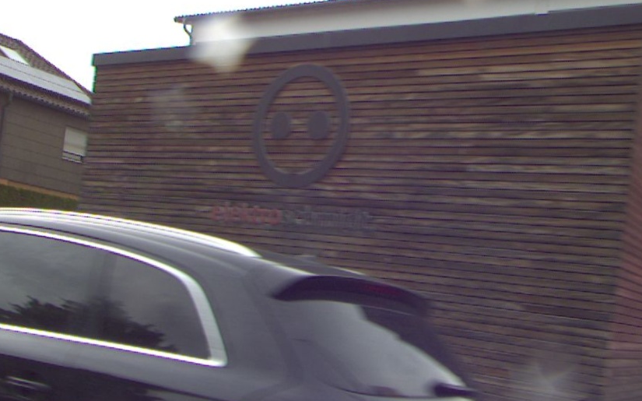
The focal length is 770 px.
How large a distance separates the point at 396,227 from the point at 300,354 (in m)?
4.71

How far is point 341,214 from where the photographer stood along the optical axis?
7.61 m

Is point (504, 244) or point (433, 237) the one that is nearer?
point (504, 244)

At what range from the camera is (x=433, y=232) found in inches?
275

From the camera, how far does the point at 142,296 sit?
10.8 ft

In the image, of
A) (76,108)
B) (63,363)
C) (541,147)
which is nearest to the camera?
(63,363)

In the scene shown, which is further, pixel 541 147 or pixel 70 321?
pixel 541 147

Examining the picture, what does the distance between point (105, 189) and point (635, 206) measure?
247 inches

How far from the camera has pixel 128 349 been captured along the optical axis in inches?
115

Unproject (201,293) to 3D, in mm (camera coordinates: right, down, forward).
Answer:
(-438, 337, 2860)

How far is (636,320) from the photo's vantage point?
652cm

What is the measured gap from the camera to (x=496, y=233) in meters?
6.57

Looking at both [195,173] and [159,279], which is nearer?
[159,279]

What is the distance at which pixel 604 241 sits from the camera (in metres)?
6.02

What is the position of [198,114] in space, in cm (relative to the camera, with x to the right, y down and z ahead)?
(-137, -91, 896)

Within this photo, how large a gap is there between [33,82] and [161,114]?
2047 cm

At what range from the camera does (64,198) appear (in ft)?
92.4

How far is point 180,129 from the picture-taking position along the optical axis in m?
9.08

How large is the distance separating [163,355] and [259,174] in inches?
219

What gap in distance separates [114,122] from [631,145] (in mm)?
6229

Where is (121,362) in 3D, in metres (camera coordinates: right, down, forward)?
(-0.72, 0.57, 2.81)

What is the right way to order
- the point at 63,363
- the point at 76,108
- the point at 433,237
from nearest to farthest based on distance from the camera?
the point at 63,363, the point at 433,237, the point at 76,108

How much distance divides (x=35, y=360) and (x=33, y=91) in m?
26.4
